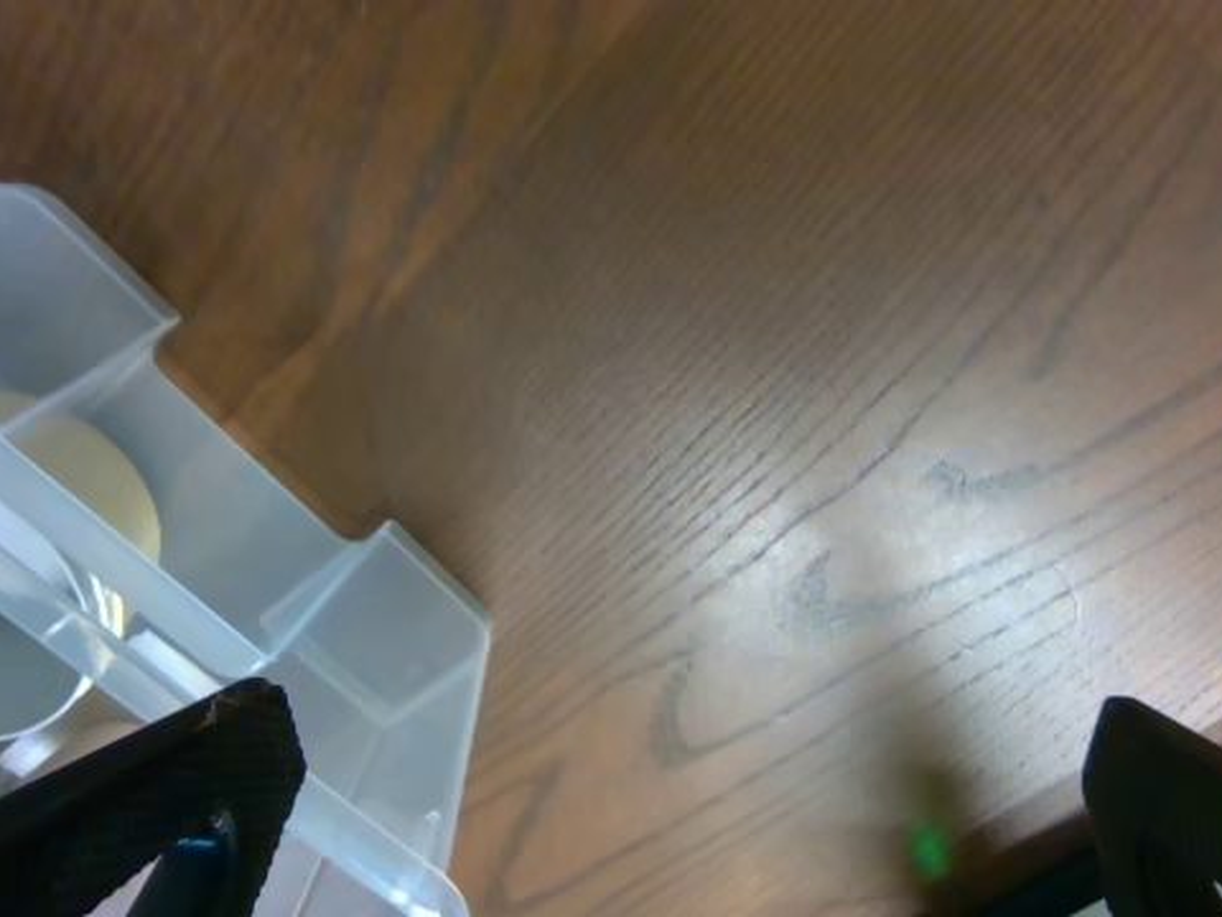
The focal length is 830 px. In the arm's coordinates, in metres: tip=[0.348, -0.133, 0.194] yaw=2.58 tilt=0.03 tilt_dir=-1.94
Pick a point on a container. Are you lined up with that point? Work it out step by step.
Container: at (16, 309)
Going straight down, the gripper lands at: (687, 323)
Gap right in the image: about -0.235 m
Gap up in the image: about 0.003 m
Image right, in the arm's axes = (cos(yaw), sin(yaw)) = (cos(2.58), sin(2.58)) = (-0.846, 0.533)
Image up, in the arm's axes = (-sin(yaw), cos(yaw)) = (-0.533, -0.846)
Move = gap right * image right + gap up * image up = -0.235 * (-0.846, 0.533) + 0.003 * (-0.533, -0.846) = (0.197, -0.128) m
New position = tip + move = (0.348, -0.133) + (0.197, -0.128) = (0.545, -0.261) m
Distance to move = sqrt(0.197^2 + (-0.128)^2) = 0.235 m
Lined up (within 0.02 m)? 0.235 >= 0.02, so no
